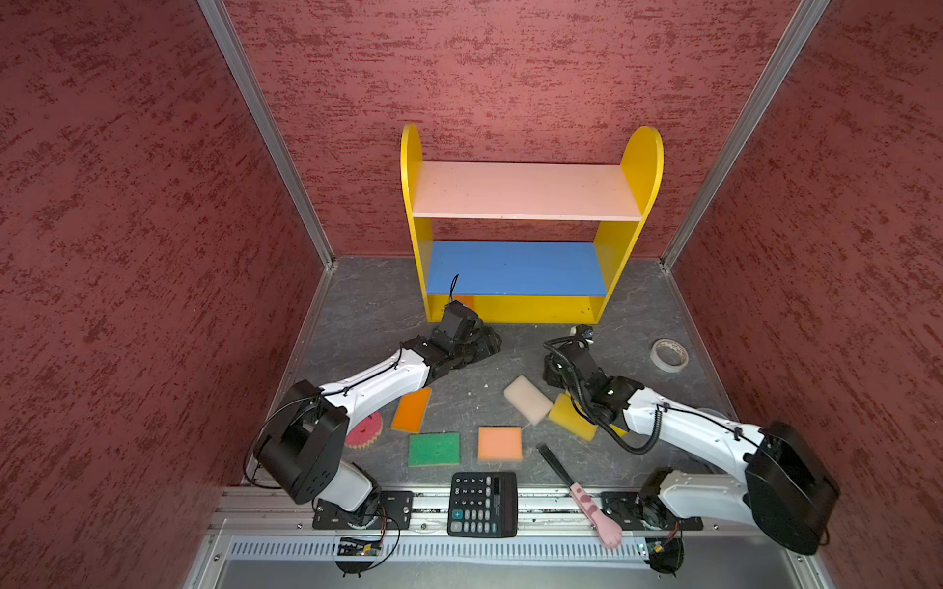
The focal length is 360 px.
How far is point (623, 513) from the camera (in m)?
0.745
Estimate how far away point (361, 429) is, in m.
0.829
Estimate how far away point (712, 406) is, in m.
0.906
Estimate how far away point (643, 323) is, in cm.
107.7
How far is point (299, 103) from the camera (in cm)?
88.0
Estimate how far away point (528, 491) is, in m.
0.784
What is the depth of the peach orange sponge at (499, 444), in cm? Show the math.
Opposite edges: (476, 444), (522, 444)
True size ≈ 10.6 cm
Size in pixels = 522 - 476 = 46 px
Distance from the camera = focal length * true size / size in pixels = 360 * 10.6 / 46 = 83.0 cm
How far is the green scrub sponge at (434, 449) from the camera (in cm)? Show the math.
Opposite edges: (407, 449), (461, 449)
True size ≈ 12.3 cm
Size in pixels = 461 - 407 = 54 px
Distance from the camera = focal length * true size / size in pixels = 360 * 12.3 / 54 = 82.0 cm
